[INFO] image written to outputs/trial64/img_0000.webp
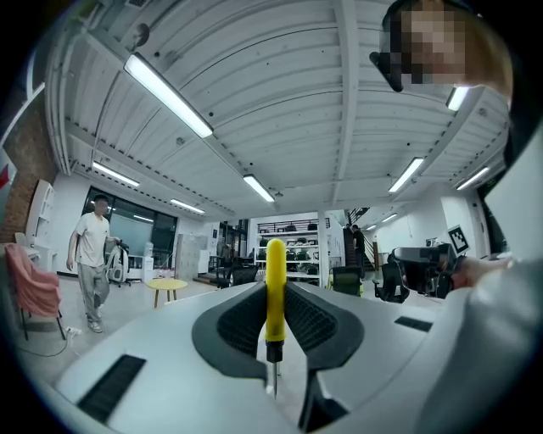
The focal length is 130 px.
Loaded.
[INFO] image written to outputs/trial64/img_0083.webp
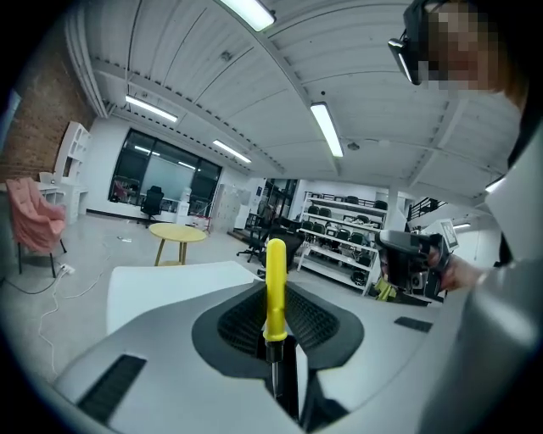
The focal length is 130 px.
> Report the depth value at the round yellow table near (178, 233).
3.7 feet.
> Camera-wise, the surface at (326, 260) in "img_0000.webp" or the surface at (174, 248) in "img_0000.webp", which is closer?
The surface at (326, 260) in "img_0000.webp".
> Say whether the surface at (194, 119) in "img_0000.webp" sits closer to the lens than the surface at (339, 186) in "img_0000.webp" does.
Yes.
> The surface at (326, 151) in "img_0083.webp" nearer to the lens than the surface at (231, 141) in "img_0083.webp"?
Yes.
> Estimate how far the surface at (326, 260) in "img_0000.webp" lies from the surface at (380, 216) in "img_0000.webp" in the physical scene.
13.1 feet.
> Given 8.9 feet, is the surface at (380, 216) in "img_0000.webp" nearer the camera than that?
No.
